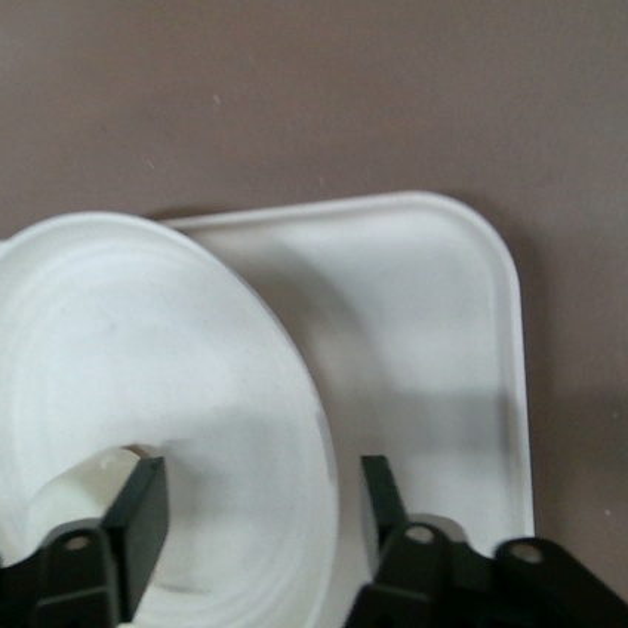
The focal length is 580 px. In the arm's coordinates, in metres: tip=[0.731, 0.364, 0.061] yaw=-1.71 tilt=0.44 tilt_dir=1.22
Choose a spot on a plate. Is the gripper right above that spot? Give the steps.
Plate: pixel (104, 335)
Going straight down, the gripper lands at: (328, 432)
Error right in the picture ≈ -0.105 m
Error up in the picture ≈ 0.032 m
Picture right, in the arm's axes = (cos(yaw), sin(yaw)) = (cos(-1.71), sin(-1.71)) = (-0.139, -0.990)
Picture up, in the arm's axes = (-sin(yaw), cos(yaw)) = (0.990, -0.139)
Move = error right * picture right + error up * picture up = -0.105 * (-0.139, -0.990) + 0.032 * (0.990, -0.139) = (0.046, 0.100) m
Goal = tip + move = (0.731, 0.364) + (0.046, 0.100) = (0.777, 0.464) m
Length of the move = sqrt(0.046^2 + 0.100^2) = 0.110 m
Lined up (within 0.02 m)? 0.110 >= 0.02, so no
